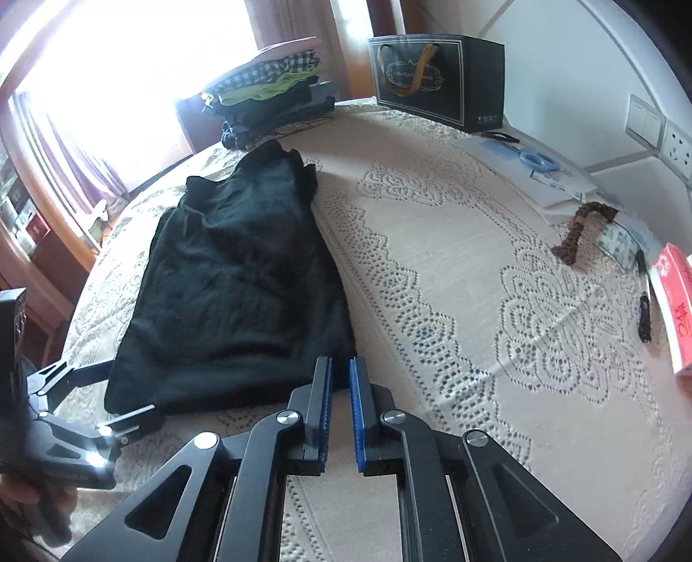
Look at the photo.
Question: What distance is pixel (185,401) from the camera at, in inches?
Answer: 5.6 in

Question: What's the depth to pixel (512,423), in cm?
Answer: 10.6 cm

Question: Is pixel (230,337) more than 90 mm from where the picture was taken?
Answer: Yes

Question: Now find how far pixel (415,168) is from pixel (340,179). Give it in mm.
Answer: 89 mm

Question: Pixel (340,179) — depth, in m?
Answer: 0.285 m

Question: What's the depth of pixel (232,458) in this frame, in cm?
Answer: 6.1 cm

